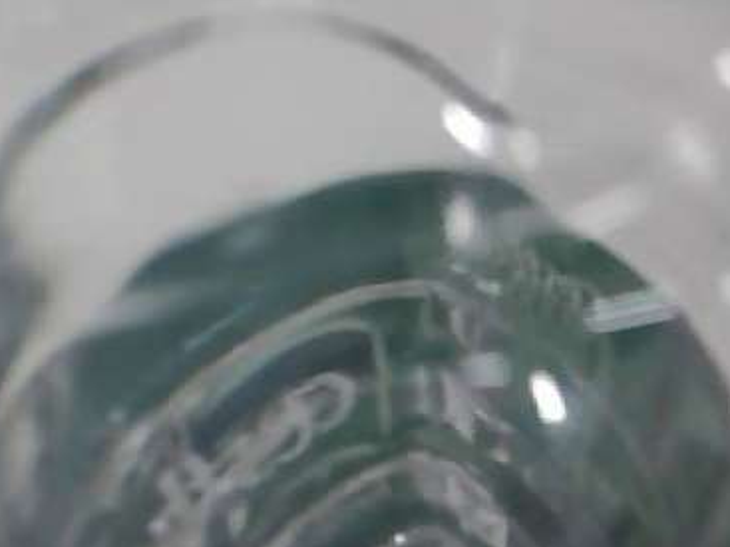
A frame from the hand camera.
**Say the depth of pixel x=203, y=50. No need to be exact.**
That's 269 mm.

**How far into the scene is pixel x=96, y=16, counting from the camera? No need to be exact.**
It's 268 mm away.

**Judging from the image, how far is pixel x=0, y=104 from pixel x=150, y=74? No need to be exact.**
Approximately 42 mm.

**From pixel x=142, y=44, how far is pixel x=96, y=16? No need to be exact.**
It comes to 16 mm.

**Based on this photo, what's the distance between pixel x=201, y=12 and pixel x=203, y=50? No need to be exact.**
Around 12 mm, point to point.

